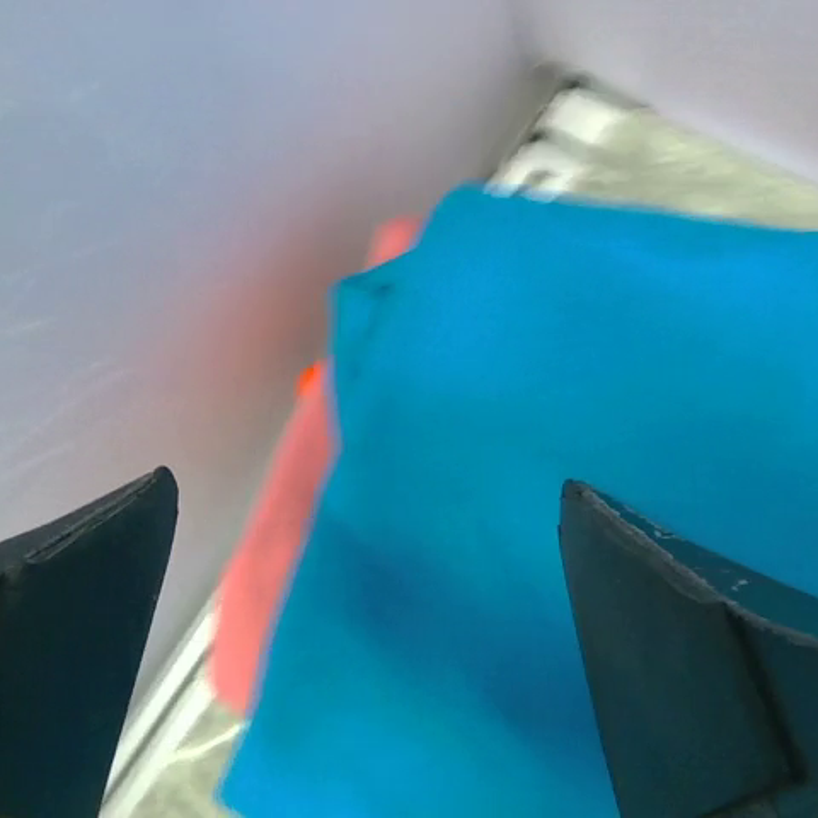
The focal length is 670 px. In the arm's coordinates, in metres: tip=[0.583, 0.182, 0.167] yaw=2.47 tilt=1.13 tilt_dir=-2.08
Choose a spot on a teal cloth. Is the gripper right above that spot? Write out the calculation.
Teal cloth: at (733, 379)
Where the gripper would land: (436, 511)
Offset right in the image: about 0.084 m
Offset up in the image: about 0.034 m
Image right, in the arm's axes = (cos(yaw), sin(yaw)) = (cos(2.47), sin(2.47)) = (-0.783, 0.622)
Image up, in the arm's axes = (-sin(yaw), cos(yaw)) = (-0.622, -0.783)
Move = offset right * image right + offset up * image up = 0.084 * (-0.783, 0.622) + 0.034 * (-0.622, -0.783) = (-0.087, 0.026) m
New position = tip + move = (0.583, 0.182) + (-0.087, 0.026) = (0.496, 0.208) m
Distance to move = sqrt((-0.087)^2 + 0.026^2) = 0.091 m
Lined up (within 0.02 m)? 0.091 >= 0.02, so no
